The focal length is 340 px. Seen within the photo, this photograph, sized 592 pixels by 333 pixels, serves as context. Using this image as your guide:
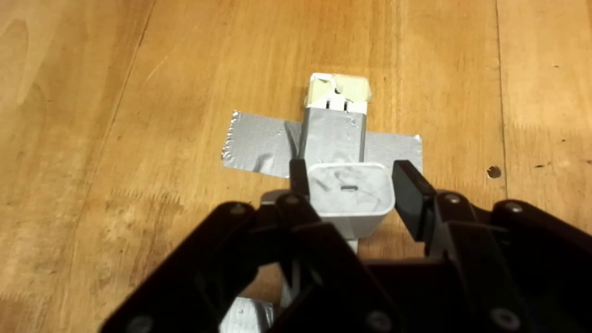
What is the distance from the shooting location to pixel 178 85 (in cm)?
28.4

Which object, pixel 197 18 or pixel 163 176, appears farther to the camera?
pixel 197 18

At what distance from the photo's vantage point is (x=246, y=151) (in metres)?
0.26

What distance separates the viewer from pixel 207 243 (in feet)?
0.32

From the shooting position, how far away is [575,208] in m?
0.24

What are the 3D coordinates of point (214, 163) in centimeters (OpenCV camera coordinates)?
(-6.4, -0.4, 26.1)

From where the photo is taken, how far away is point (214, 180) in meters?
0.26

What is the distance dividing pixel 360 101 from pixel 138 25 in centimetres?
21.3

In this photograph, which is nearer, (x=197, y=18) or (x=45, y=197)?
(x=45, y=197)

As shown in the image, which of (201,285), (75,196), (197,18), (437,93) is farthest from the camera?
(197,18)

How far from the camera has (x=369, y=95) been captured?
9.69 inches

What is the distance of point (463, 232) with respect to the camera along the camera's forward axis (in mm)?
103

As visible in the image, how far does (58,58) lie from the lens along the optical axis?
295 mm

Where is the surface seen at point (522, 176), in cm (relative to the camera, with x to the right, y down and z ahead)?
(16.7, 0.6, 25.2)

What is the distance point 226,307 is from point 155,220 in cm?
16.6

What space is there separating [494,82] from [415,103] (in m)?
0.07

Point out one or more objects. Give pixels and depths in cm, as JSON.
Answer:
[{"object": "white charger block", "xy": [351, 189], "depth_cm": 16.1}]

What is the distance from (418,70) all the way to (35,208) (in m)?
0.32
